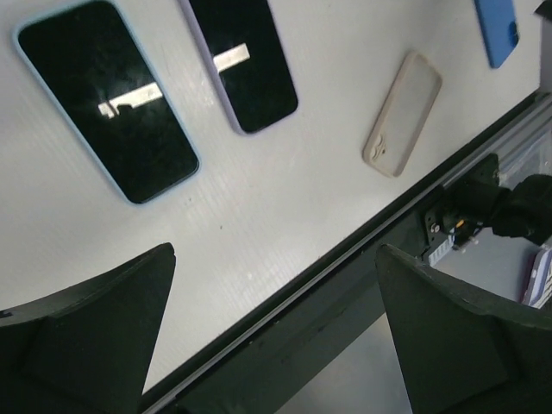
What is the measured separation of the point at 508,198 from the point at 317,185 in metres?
0.284

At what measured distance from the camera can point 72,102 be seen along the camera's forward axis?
0.798 feet

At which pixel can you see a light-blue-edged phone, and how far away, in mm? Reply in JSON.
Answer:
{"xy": [105, 99], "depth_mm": 254}

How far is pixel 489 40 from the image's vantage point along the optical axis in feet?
1.583

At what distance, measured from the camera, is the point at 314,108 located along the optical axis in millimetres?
366

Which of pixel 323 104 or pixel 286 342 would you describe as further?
pixel 286 342

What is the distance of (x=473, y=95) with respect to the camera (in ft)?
1.669

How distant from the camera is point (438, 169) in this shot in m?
0.515

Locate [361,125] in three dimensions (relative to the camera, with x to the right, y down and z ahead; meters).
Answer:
(0.101, -0.105, 0.408)

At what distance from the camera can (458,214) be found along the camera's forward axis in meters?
0.542

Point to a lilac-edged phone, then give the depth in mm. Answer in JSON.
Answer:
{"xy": [241, 60], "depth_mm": 300}

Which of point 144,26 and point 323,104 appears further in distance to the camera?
point 323,104

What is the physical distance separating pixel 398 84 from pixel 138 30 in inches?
11.83

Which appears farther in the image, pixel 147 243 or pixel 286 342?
pixel 286 342

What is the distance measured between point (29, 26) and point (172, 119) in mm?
107

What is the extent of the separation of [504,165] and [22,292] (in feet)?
2.338

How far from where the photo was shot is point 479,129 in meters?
0.542

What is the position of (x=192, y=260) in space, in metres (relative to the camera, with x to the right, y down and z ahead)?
(-0.086, 0.048, 0.339)

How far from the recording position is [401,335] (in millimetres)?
119
